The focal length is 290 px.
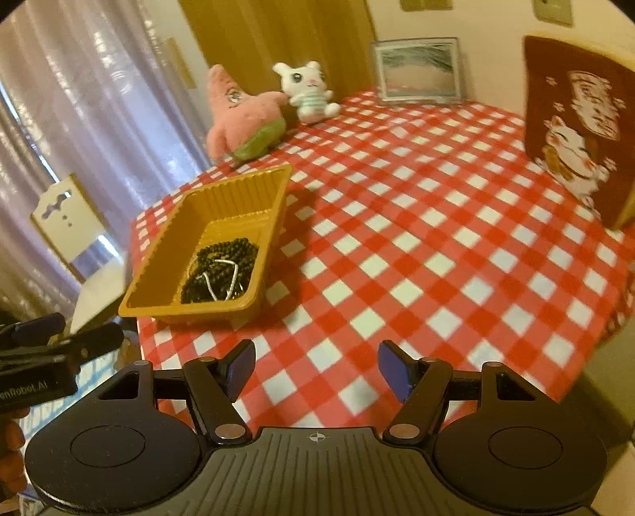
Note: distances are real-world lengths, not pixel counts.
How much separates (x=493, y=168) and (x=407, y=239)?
0.690ft

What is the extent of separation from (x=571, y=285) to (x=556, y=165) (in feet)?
0.693

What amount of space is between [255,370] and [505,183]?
1.370 ft

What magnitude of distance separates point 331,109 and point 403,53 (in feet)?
0.758

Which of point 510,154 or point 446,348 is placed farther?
point 510,154

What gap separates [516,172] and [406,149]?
0.202 m

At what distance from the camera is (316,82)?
24.03 inches

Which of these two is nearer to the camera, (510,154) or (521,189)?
(521,189)

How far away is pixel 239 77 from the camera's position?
592 millimetres

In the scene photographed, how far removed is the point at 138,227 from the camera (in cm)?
61.1

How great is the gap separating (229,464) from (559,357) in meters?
0.286

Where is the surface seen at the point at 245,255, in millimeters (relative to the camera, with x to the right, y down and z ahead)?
(-95, -25, 381)

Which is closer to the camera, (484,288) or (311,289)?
(484,288)

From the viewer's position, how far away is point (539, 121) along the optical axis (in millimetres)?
313

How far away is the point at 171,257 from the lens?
1.379 ft

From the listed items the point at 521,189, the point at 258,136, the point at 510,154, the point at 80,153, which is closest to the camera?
the point at 521,189

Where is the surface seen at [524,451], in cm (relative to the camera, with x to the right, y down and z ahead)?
(4.3, 3.7, 4.2)

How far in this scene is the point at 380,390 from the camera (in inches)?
9.63

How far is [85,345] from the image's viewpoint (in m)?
0.131

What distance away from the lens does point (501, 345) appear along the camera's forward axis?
9.07 inches

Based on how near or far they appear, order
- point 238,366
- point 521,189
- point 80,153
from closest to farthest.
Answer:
point 238,366 → point 521,189 → point 80,153

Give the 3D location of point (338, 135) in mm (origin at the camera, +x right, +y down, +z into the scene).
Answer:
(46, -304, 601)

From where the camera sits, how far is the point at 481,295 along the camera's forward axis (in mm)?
271
